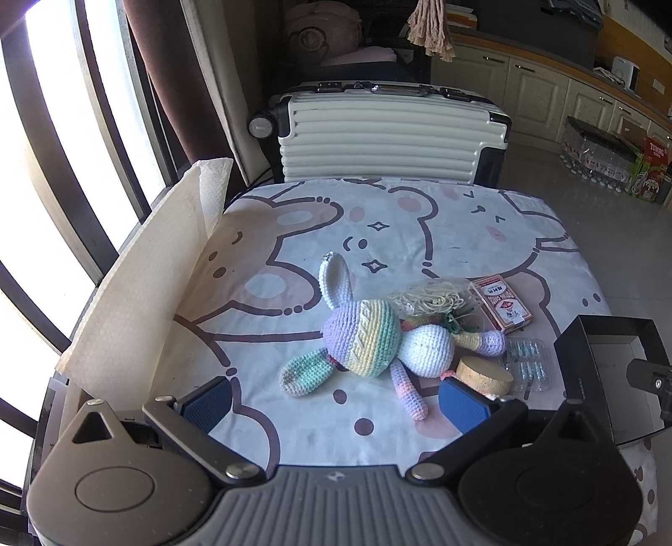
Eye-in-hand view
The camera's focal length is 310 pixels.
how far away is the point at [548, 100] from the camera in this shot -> 120.1 cm
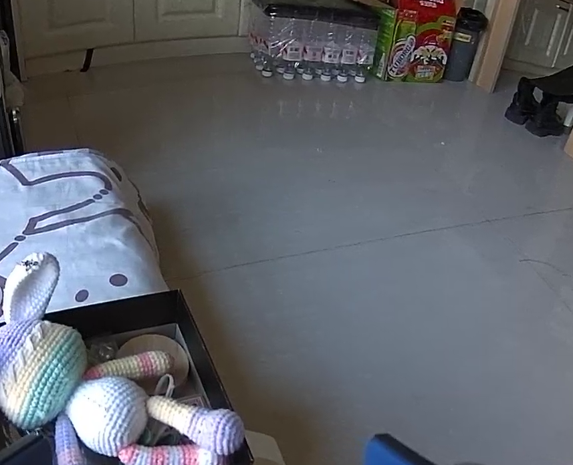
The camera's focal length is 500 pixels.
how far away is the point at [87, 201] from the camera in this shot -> 57.9 cm
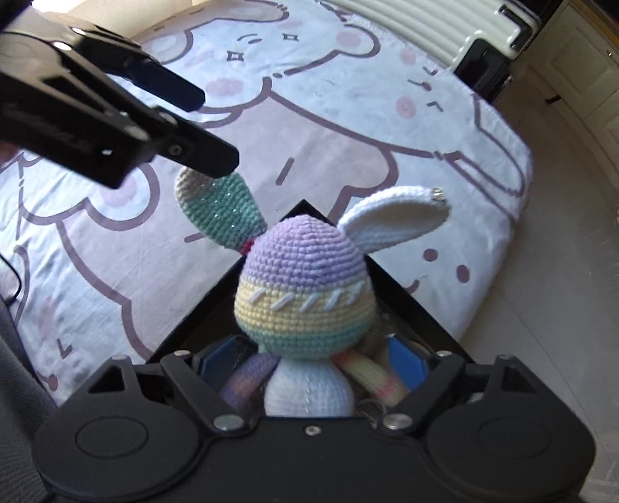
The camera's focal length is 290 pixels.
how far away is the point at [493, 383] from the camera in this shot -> 6.6 cm
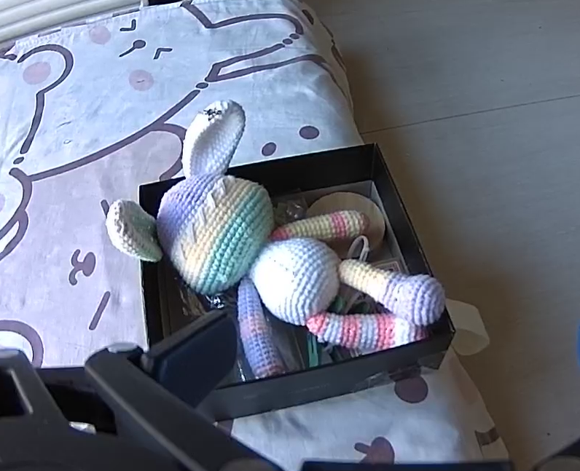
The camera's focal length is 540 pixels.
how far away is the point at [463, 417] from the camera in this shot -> 33.8 cm
